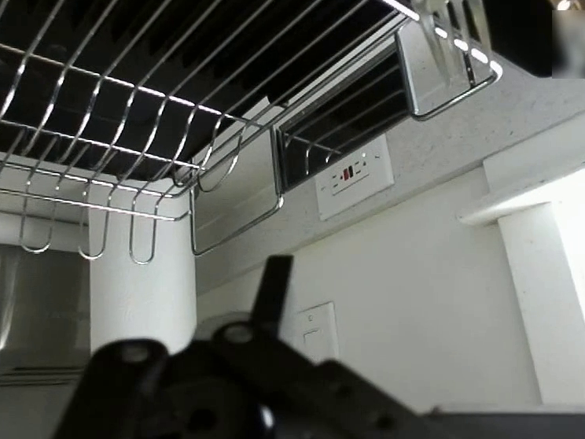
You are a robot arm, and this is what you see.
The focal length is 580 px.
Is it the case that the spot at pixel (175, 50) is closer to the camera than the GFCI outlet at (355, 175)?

yes

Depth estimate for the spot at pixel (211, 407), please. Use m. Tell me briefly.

Maybe 0.116 metres.

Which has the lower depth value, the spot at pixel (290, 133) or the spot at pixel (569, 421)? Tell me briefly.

The spot at pixel (569, 421) is nearer the lens.

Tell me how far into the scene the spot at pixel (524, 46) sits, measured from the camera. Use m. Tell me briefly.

I'd estimate 0.270 metres.

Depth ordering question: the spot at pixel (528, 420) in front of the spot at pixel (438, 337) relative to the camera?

yes

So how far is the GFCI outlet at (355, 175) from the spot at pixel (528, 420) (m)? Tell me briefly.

Just about 0.634 metres.

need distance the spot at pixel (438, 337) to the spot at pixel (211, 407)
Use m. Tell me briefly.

Around 0.531 metres, point to point.

